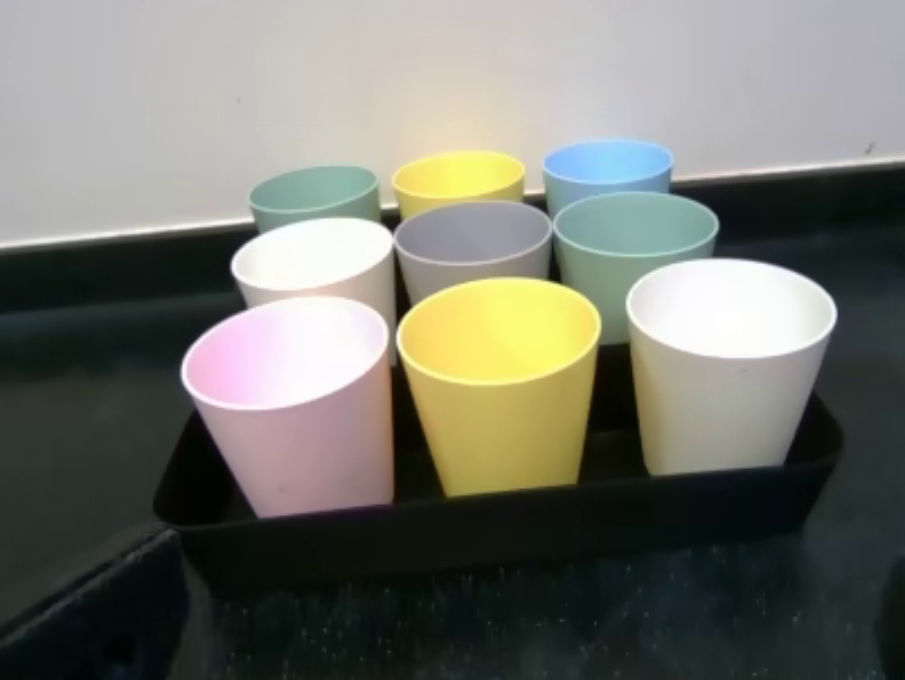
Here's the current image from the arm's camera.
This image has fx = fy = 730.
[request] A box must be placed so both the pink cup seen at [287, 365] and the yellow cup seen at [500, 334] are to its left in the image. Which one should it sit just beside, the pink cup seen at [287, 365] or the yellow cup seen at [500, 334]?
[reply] the yellow cup
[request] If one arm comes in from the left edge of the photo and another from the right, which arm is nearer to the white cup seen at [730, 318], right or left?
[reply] right
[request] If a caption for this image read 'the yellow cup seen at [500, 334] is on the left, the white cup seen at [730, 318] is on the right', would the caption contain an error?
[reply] no
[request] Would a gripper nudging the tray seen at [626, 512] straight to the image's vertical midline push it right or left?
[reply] left
